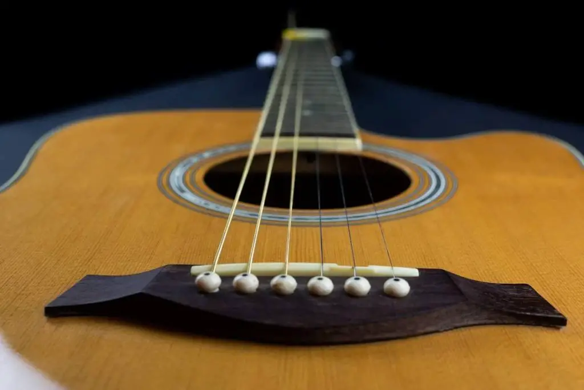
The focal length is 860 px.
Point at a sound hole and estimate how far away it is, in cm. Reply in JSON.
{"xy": [307, 180], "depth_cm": 42.1}
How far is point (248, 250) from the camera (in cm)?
31.6
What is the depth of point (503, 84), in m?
0.62
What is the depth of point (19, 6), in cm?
56.3
